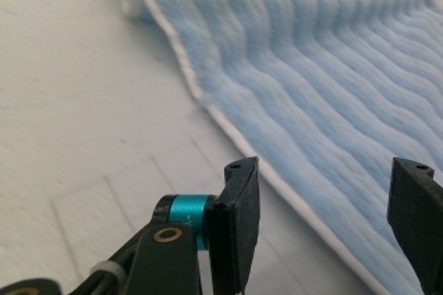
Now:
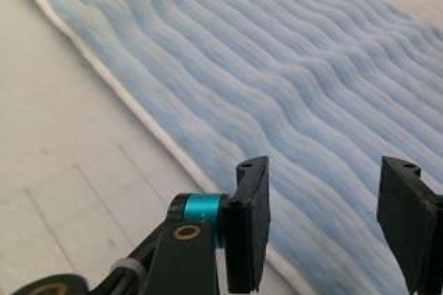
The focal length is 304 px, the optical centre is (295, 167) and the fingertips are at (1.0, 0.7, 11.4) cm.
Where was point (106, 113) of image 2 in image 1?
[181, 108]
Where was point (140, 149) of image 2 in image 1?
[212, 146]
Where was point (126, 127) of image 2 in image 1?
[199, 123]
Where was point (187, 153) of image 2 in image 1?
[259, 153]
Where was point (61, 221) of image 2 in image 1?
[138, 213]
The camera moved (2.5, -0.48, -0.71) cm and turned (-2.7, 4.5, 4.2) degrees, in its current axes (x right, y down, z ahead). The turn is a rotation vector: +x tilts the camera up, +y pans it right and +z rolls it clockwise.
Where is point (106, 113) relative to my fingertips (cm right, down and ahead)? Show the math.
In image 1: (181, 108)
Lens distortion: small
With the camera's turn undone = (181, 108) rotated by (2.7, -4.5, -4.2) degrees = (147, 101)
Disparity in x = 147 - 106 = 41 px
Pixels from centre = 147 - 295 = -148 px
Depth = (focal length * move right - pixels from centre * move ahead) / disparity = (304 * 2.5 - (-148) * (-0.71)) / 41 = (760 - 105.08) / 41 = 654.92 / 41 = 16.0 cm
Right of the camera: about -10.1 cm
Down from the camera: about -2.9 cm
From the fingertips = (right, down, depth) - fingertips = (-10.1, -2.9, 16.0) - (1.0, 0.7, 11.4) = (-11.1, -3.6, 4.6) cm
If I closed now, would that point be between the fingertips? no
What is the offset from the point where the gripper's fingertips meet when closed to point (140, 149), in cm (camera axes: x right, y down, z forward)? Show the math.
In image 1: (212, 146)
Lens distortion: small
With the camera's turn undone = (212, 146) rotated by (2.7, -4.5, -4.2) degrees = (183, 138)
Disparity in x = 183 - 140 = 43 px
Pixels from centre = 183 - 295 = -112 px
Depth = (focal length * move right - pixels from centre * move ahead) / disparity = (304 * 2.5 - (-112) * (-0.71)) / 43 = (760 - 79.52) / 43 = 680.48 / 43 = 15.8 cm
Right of the camera = (x - centre x) * depth / focal length = (140 - 295) * 15.8 / 304 = -8.1 cm
Down from the camera = (y - centre y) * depth / focal length = (149 - 167) * 15.8 / 304 = -0.9 cm
From the fingertips = (right, down, depth) - fingertips = (-8.1, -0.9, 15.8) - (1.0, 0.7, 11.4) = (-9.1, -1.6, 4.4) cm
If I closed now, would that point be between the fingertips? no
